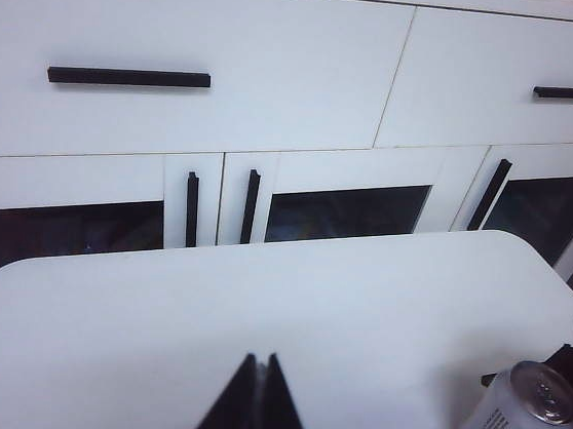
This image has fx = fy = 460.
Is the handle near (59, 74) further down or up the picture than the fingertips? The handle near (59, 74) is further up in the picture.
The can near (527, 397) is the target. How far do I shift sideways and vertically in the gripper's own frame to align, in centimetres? Shift 17.5 cm right and 23.5 cm down.
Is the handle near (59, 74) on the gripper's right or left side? The handle near (59, 74)? left.
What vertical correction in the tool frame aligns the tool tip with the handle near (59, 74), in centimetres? Go 4.4 cm down.
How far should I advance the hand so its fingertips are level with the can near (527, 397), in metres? Around 0.169 m to go.
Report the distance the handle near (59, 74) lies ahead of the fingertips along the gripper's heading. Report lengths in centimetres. Something like 36.7 cm.
